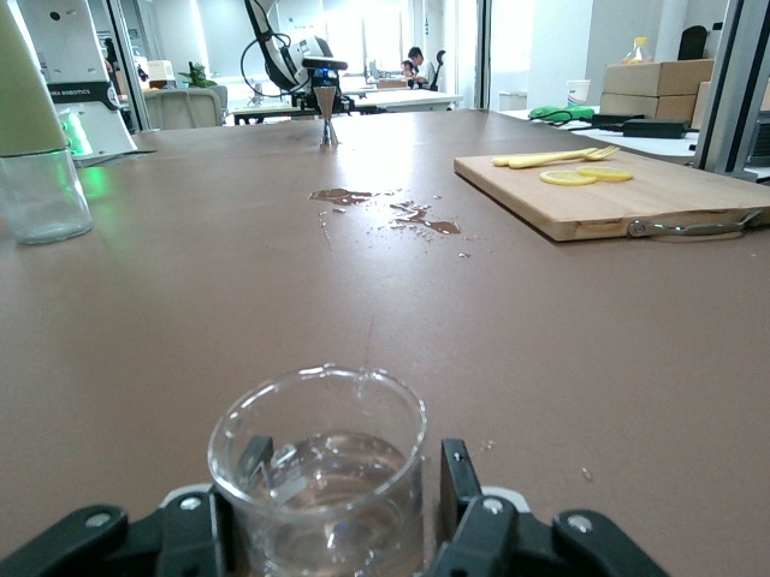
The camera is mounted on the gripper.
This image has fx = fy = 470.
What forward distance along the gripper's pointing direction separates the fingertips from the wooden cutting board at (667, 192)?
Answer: About 11.1 in.
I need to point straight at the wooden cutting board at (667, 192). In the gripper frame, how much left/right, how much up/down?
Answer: 10.9 in to the right, 4.7 in up.
